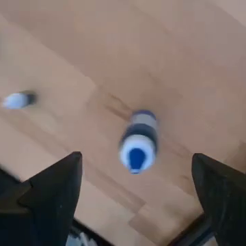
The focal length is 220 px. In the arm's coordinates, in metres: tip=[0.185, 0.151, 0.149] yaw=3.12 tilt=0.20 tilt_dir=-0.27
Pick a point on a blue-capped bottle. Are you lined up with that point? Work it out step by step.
Blue-capped bottle: at (137, 142)
Going straight down, the gripper lands at: (152, 96)
Error right in the image ~ -0.007 m
Error up in the image ~ -0.020 m
Image right, in the arm's axes = (cos(yaw), sin(yaw)) = (cos(3.12), sin(3.12)) = (-1.000, 0.022)
Image up, in the arm's axes = (-sin(yaw), cos(yaw)) = (-0.022, -1.000)
Move = error right * image right + error up * image up = -0.007 * (-1.000, 0.022) + (-0.020) * (-0.022, -1.000) = (0.007, 0.020) m
New position = tip + move = (0.185, 0.151) + (0.007, 0.020) = (0.192, 0.171) m
Distance to move = sqrt(0.007**2 + 0.020**2) = 0.021 m
Lined up (within 0.02 m)? 0.021 >= 0.02, so no
